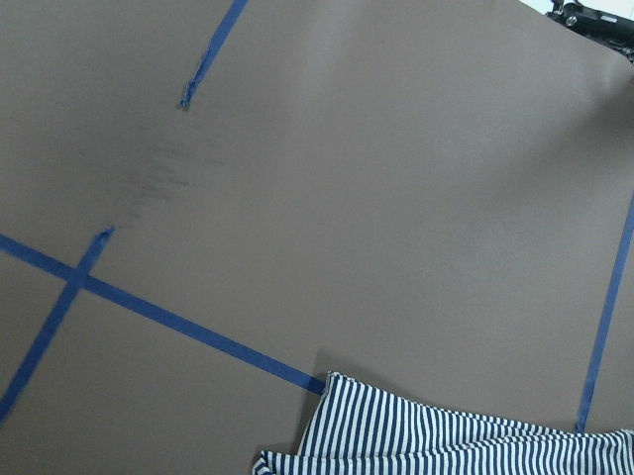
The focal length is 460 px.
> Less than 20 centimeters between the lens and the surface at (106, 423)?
No
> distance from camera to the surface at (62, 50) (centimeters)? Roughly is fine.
35
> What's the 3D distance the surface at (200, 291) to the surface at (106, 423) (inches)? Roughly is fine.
4
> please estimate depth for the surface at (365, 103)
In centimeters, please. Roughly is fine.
39
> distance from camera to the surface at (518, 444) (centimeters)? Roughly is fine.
35
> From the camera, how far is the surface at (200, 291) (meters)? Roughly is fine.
0.33
